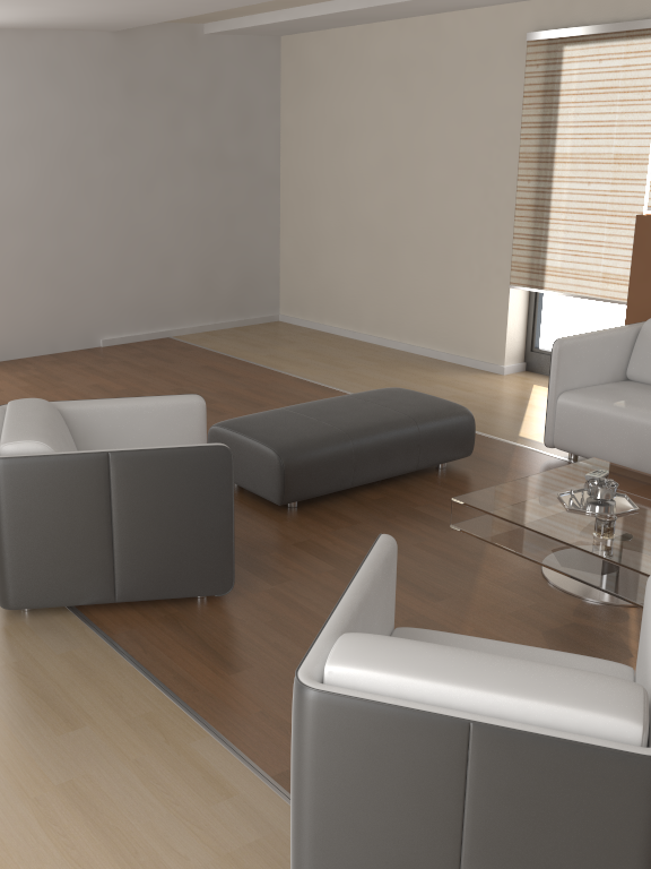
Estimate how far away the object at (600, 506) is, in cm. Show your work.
Opposite edges: (558, 499), (638, 508)
True span ≈ 32.0 cm
Span in pixels = √((638 - 558)² + (508 - 499)²) = 81 px
Focal length ≈ 1000 px
Distance = focal length × true span / span in pixels = 1000 × 32.0 / 81 = 395.1 cm
